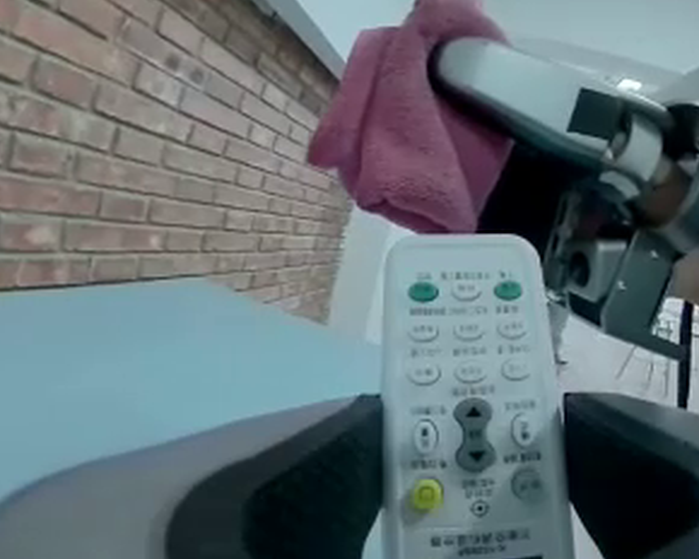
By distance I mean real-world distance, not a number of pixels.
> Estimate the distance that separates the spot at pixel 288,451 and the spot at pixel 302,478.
0.006 meters.
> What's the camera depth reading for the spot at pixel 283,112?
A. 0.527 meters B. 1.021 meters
B.
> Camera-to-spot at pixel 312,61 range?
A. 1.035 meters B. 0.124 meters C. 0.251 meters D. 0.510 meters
A.
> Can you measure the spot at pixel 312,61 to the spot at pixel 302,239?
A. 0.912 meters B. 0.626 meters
B.
